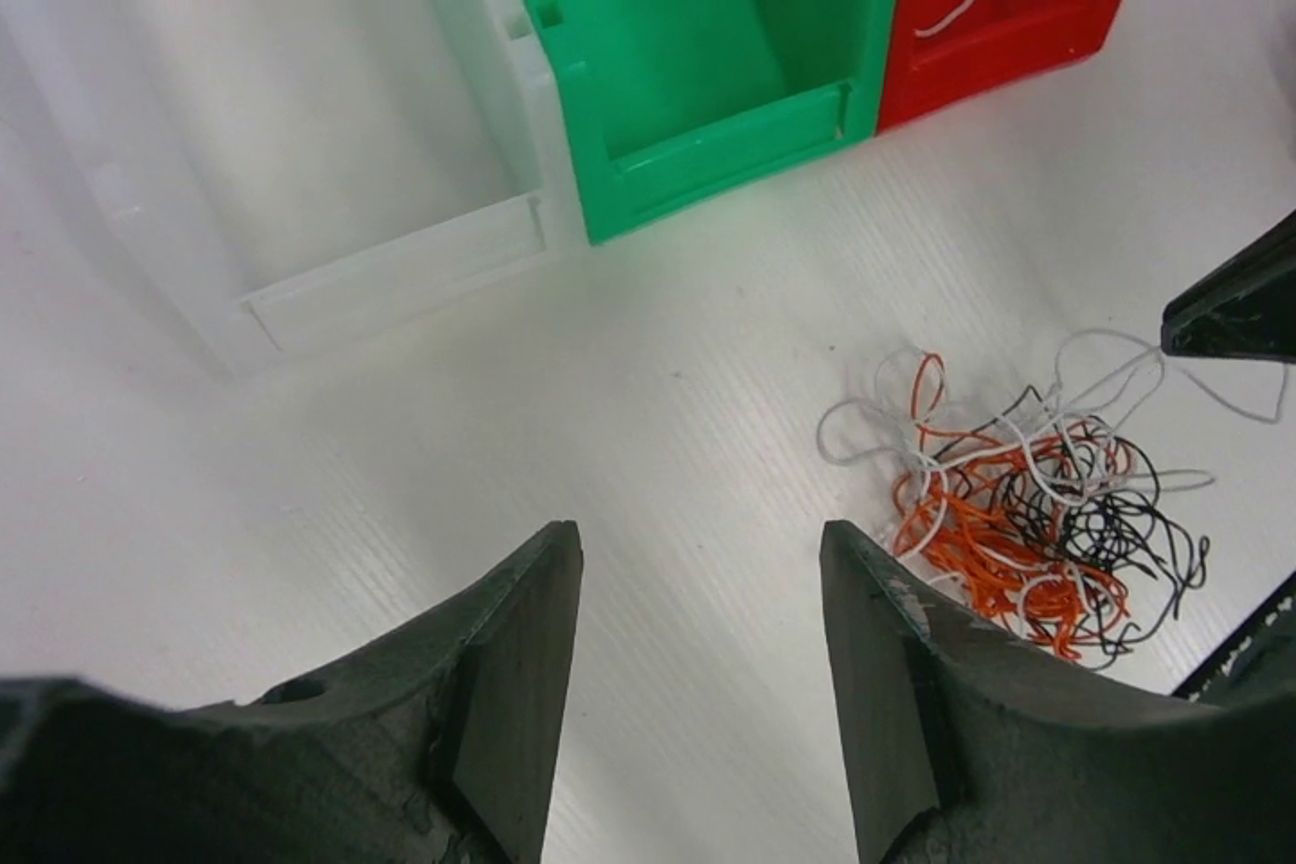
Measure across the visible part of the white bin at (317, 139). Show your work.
Real size ≈ 12.1 cm
Edges: (94, 196), (540, 49)
Apparent size = √((540 − 94)² + (196 − 49)²) = 470 px
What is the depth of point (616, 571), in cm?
30.5
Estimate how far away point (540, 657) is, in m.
0.11
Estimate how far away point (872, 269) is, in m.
0.34
